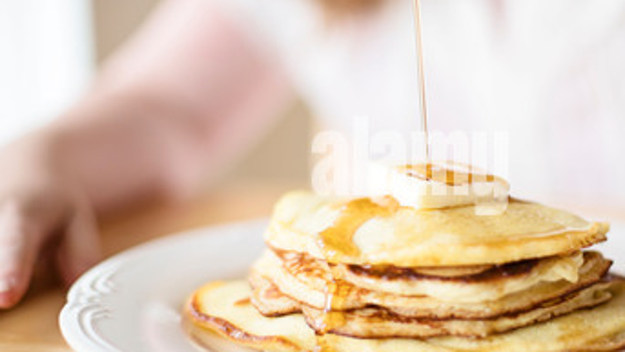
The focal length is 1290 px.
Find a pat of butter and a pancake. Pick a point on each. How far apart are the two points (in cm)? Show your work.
Pat of butter: at (443, 186), depth ≈ 48.6 cm
Pancake: at (430, 287), depth ≈ 46.2 cm
Gap across the image ≈ 3.6 cm
Depth gap = 48.6 − 46.2 = 2.4 cm
Straight-line distance = √(gap across the image² + depth gap²) = √(3.6² + 2.4²) = 4.3 cm
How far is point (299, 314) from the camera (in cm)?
49.4
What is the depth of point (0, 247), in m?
0.565
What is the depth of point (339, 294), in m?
0.468
